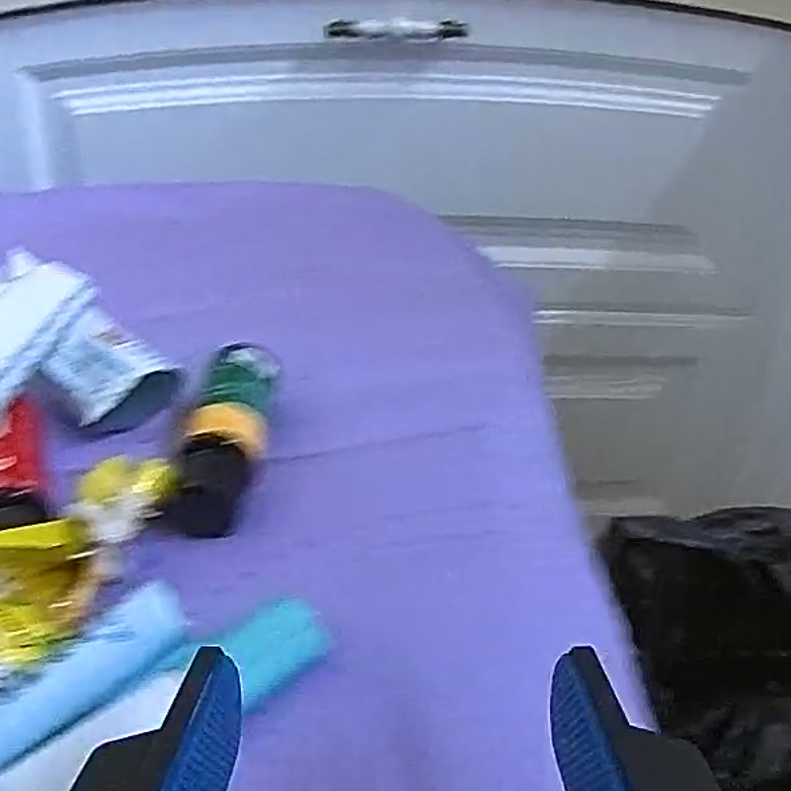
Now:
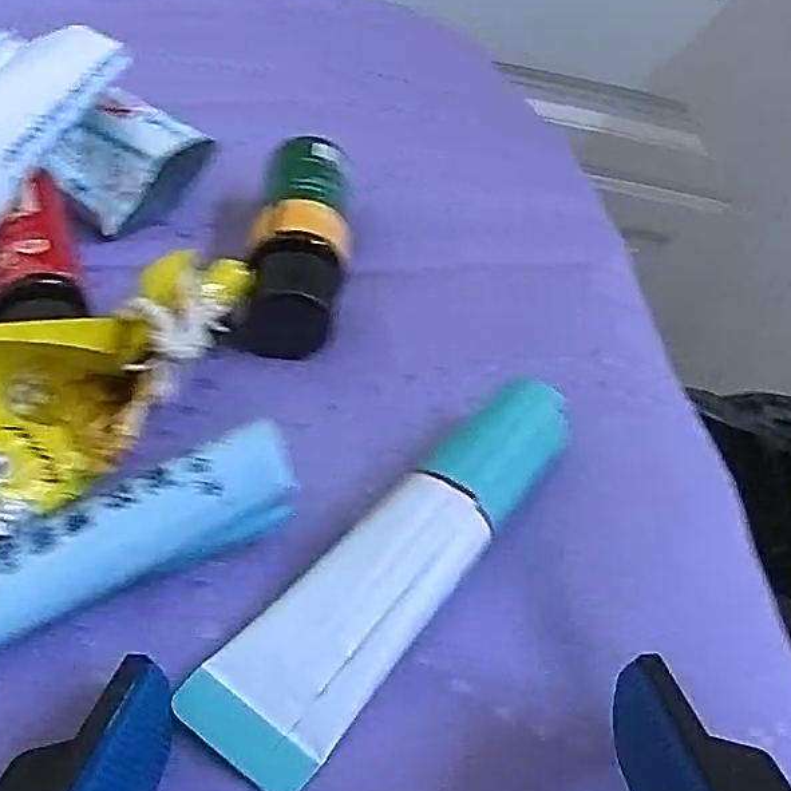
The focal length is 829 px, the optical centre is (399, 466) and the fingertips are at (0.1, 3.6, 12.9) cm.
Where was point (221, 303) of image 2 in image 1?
[147, 497]
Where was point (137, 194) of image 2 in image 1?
[115, 396]
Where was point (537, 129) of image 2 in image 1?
[475, 293]
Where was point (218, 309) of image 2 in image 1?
[146, 502]
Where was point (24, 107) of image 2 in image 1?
out of view
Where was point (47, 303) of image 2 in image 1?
[14, 509]
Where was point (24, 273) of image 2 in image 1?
out of view
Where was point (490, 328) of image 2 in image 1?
[388, 493]
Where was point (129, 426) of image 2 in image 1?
[79, 601]
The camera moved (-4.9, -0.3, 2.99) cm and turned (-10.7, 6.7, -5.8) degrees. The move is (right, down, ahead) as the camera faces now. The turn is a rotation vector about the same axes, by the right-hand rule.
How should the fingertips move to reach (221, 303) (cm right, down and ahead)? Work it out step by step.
Same point in image 1: (147, 497)
Lens distortion: small
Without the rotation = (147, 497) rotated by (10.7, -6.7, 5.8) degrees = (38, 307)
Shift in x = 38 − 221 = -183 px
Pixels from centre = 38 − 399 = -361 px
Depth = (focal length × move right − pixels from centre × move ahead) ÷ shift = (829 × (-4.9) − (-361) × 2.99) ÷ (-183) = (-4062.1 − (-1079.39)) ÷ (-183) = -2982.71 ÷ (-183) = 16.3 cm
Right of the camera = (x − centre x) × depth ÷ focal length = (221 − 399) × 16.3 ÷ 829 = -3.5 cm
Down from the camera = (y − centre y) × depth ÷ focal length = (303 − 466) × 16.3 ÷ 829 = -3.2 cm
Offset = (right, down, depth) − fingertips = (-3.5, -3.2, 16.3) − (0.1, 3.6, 12.9) = (-3.6, -6.8, 3.4) cm
Between the fingers? no
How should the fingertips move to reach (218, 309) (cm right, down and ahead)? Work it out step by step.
Same point in image 1: (146, 502)
Lens distortion: small
Without the rotation = (146, 502) rotated by (10.7, -6.7, 5.8) degrees = (37, 312)
Shift in x = 37 − 218 = -181 px
Pixels from centre = 37 − 399 = -362 px
Depth = (focal length × move right − pixels from centre × move ahead) ÷ shift = (829 × (-4.9) − (-362) × 2.99) ÷ (-181) = (-4062.1 − (-1082.38)) ÷ (-181) = -2979.72 ÷ (-181) = 16.5 cm
Right of the camera = (x − centre x) × depth ÷ focal length = (218 − 399) × 16.5 ÷ 829 = -3.6 cm
Down from the camera = (y − centre y) × depth ÷ focal length = (309 − 466) × 16.5 ÷ 829 = -3.1 cm
Offset = (right, down, depth) − fingertips = (-3.6, -3.1, 16.5) − (0.1, 3.6, 12.9) = (-3.7, -6.7, 3.6) cm
Between the fingers? no
